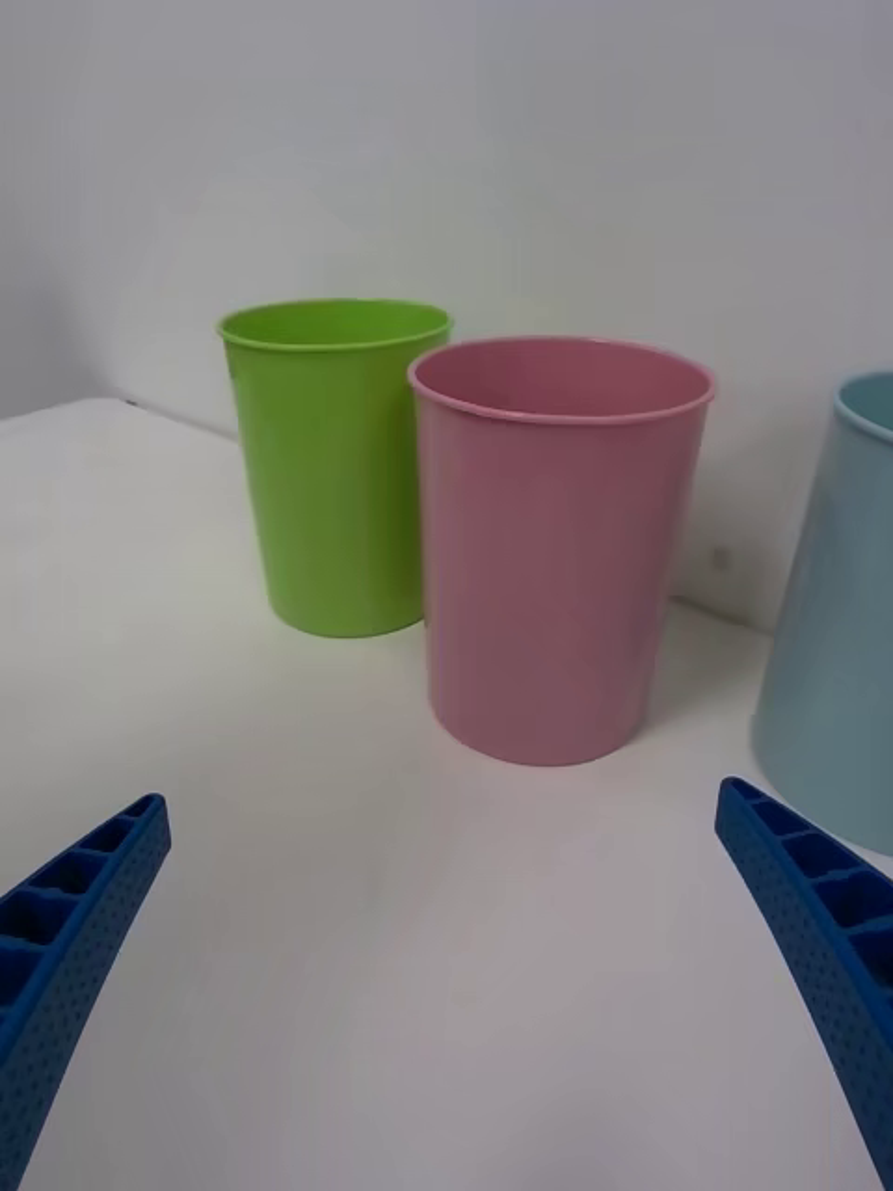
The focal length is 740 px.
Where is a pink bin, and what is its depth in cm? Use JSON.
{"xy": [553, 510], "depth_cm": 35.2}
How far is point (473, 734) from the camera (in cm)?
45.6
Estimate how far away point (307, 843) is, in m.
0.401
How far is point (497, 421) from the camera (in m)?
0.335
